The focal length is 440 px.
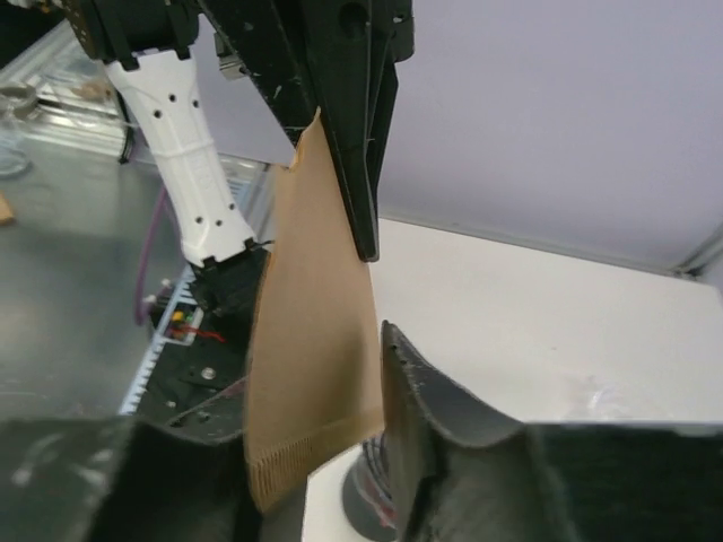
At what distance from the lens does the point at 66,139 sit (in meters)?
0.732

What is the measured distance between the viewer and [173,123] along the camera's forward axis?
0.386m

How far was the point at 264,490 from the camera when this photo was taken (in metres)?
0.071

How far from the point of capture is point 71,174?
690mm

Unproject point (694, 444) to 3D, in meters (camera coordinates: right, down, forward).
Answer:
(0.025, 0.013, 0.033)

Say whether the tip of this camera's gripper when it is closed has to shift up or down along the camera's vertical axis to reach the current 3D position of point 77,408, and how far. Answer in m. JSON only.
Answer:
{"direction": "down", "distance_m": 0.129}

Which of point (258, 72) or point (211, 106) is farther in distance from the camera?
point (211, 106)

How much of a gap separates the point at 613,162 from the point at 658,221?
171 mm

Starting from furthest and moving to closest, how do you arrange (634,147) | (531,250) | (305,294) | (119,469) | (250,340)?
(531,250) → (634,147) → (250,340) → (305,294) → (119,469)

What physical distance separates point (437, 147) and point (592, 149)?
0.236 m

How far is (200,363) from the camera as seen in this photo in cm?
53.7

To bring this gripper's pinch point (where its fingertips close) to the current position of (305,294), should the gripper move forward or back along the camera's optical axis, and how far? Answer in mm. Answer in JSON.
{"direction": "back", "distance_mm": 41}

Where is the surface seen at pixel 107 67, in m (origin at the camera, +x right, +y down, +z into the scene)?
(-0.206, -0.169, 0.356)

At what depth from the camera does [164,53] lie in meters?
0.367

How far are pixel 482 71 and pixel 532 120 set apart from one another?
11.0 cm

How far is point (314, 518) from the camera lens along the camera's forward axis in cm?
46.4

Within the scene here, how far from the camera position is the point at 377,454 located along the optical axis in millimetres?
337

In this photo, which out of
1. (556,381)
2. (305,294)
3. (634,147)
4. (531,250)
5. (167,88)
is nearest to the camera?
(305,294)

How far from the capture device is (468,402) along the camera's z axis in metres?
0.085

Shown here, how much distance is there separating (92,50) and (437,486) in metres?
0.412

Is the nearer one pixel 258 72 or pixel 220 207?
pixel 258 72

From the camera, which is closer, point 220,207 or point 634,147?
point 220,207

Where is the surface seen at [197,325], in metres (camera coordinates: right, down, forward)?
(-0.212, 0.066, 0.569)

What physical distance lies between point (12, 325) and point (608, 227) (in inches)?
36.14

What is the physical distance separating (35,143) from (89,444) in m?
0.883

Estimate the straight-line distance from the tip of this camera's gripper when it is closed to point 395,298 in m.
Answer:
0.505

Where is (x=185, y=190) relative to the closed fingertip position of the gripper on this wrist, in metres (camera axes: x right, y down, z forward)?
(-0.161, -0.099, 0.265)
